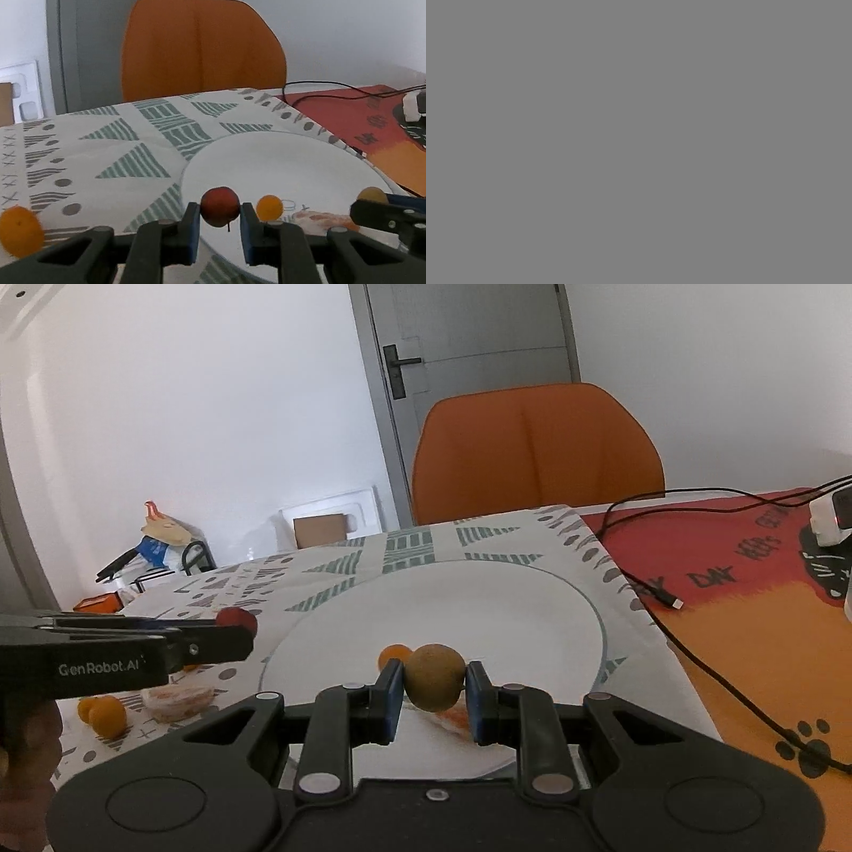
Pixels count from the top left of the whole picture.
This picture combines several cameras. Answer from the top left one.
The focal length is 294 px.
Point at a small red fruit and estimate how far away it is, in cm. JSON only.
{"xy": [220, 206], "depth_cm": 15.2}
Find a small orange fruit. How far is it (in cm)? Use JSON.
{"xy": [269, 207], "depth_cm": 25.3}
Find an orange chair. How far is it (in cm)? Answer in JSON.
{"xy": [201, 51], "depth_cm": 77.2}
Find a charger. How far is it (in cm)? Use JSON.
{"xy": [425, 106], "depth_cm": 51.2}
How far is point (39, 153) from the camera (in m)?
0.313
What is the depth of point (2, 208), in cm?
22.3
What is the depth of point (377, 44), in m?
0.797
